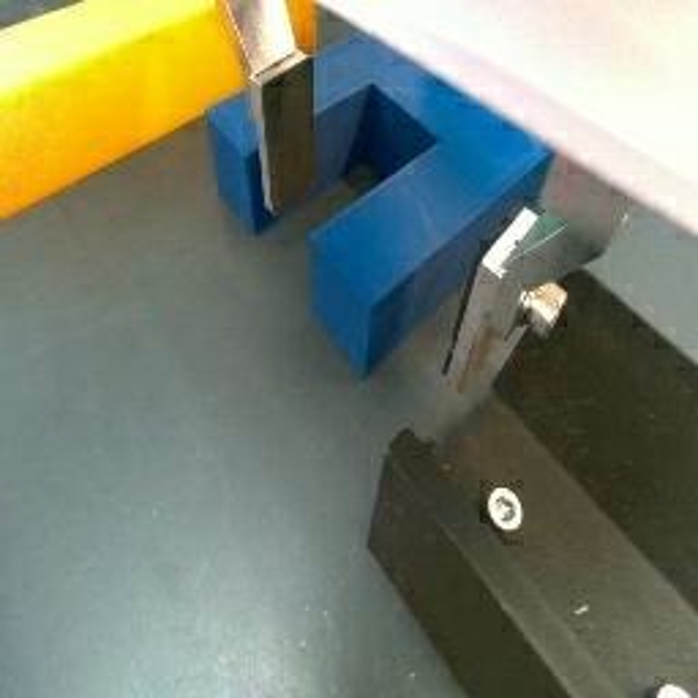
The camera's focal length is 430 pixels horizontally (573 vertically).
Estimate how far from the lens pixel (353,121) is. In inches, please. I'd estimate 7 in.
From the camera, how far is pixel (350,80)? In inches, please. The camera is 7 in from pixel (350,80).
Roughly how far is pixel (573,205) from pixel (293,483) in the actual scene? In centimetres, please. Best guess: 10 cm.
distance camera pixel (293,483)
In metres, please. Approximately 0.13 m.
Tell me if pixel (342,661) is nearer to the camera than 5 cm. no
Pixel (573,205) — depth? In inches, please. About 4 in.
